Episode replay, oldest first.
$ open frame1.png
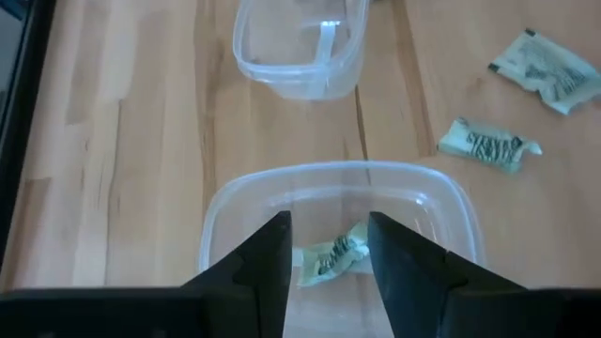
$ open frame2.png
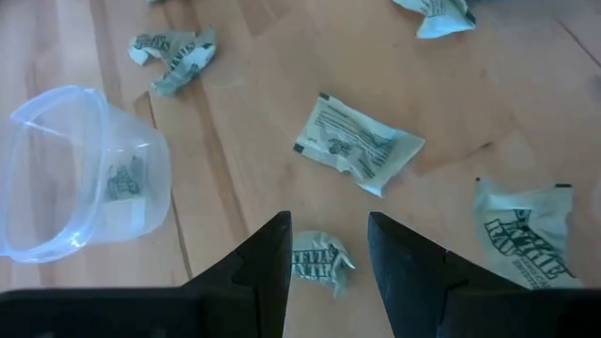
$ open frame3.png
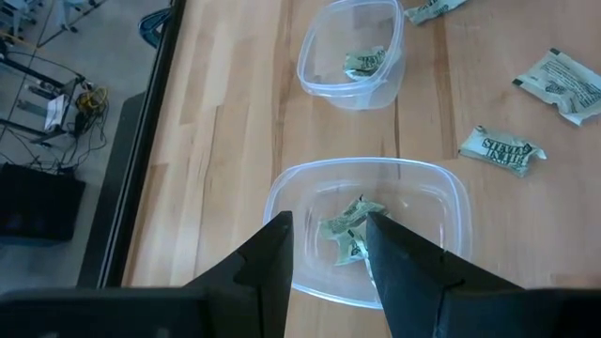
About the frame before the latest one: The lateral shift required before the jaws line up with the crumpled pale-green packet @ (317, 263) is 4 mm left.
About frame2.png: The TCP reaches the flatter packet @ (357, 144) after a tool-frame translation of 15 mm right, 19 mm up and 40 mm forward.
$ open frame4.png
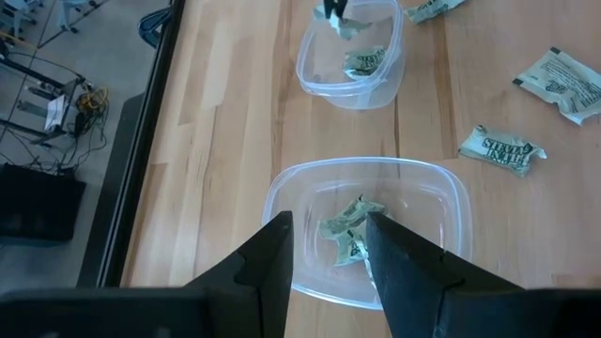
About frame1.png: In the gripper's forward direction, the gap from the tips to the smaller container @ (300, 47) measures 169 mm.
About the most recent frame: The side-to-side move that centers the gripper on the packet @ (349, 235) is 25 mm right.
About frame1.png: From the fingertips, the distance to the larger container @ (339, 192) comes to 97 mm.
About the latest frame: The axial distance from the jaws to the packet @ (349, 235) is 106 mm.
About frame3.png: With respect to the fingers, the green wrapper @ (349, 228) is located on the right.
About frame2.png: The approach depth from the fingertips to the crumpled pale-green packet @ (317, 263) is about 16 mm.
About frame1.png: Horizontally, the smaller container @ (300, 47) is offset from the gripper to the left.
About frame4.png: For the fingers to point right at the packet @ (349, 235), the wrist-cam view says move down.
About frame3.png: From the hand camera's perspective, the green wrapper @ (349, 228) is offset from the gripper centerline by 67 mm down.
